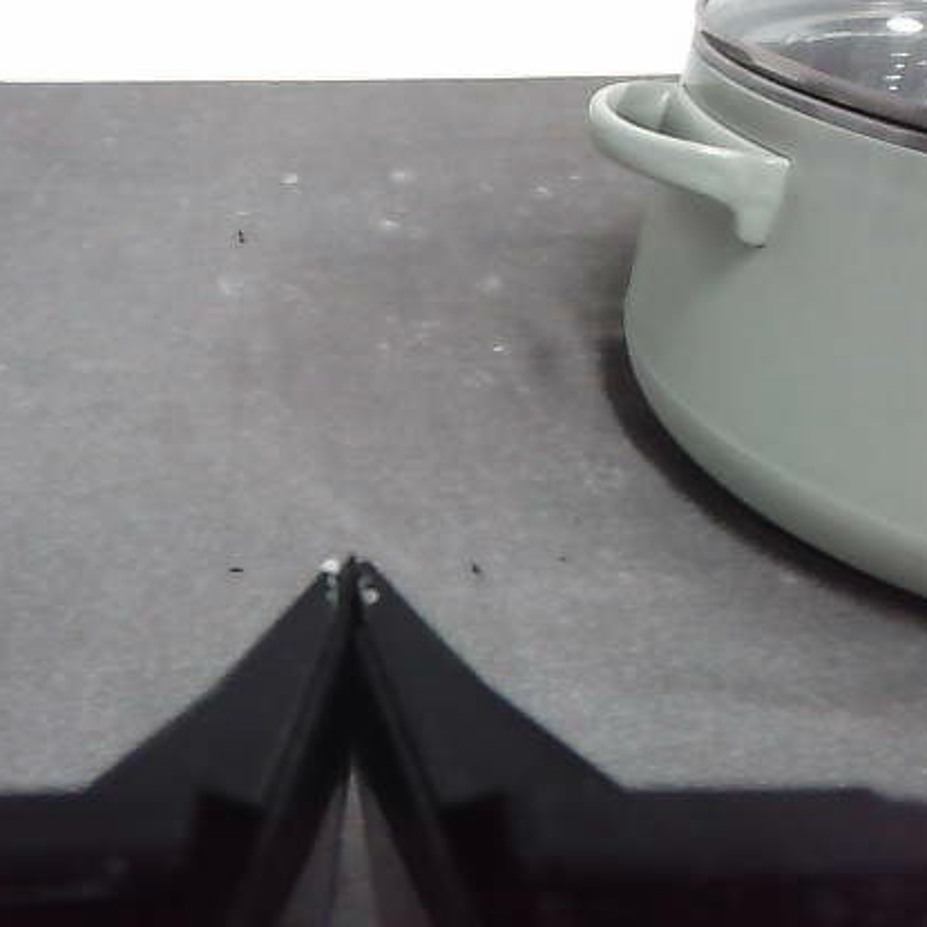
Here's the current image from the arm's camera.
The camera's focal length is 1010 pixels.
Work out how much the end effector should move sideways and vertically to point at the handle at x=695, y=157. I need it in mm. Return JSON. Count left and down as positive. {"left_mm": -91, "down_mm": -36}
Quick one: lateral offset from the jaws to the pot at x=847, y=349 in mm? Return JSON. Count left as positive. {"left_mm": -128}
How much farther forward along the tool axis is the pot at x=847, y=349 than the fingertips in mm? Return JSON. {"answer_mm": 135}
